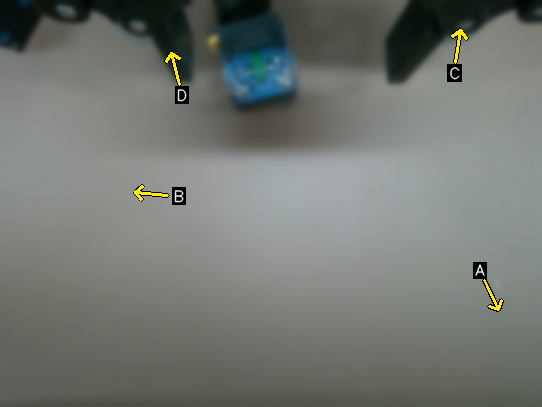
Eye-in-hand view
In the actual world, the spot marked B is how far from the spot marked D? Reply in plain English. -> A straight line from the spot marked B to the spot marked D would be 96 millimeters long.
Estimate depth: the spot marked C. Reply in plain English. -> In camera coordinates, the spot marked C has a depth of 104 millimeters.
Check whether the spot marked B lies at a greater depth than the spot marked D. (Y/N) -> Y
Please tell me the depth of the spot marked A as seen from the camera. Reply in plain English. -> From the look of it, the spot marked A is 191 millimeters from the camera.
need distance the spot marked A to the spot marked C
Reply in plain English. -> The spot marked A and the spot marked C are 164 millimeters apart.
